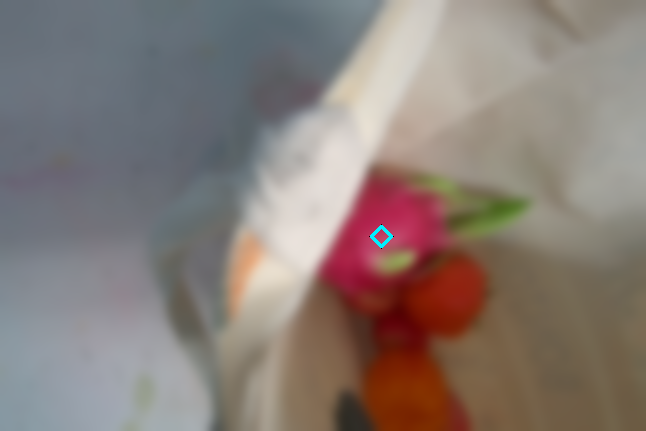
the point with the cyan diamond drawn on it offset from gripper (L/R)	right: 2.1 inches
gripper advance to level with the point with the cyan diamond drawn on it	4.0 inches
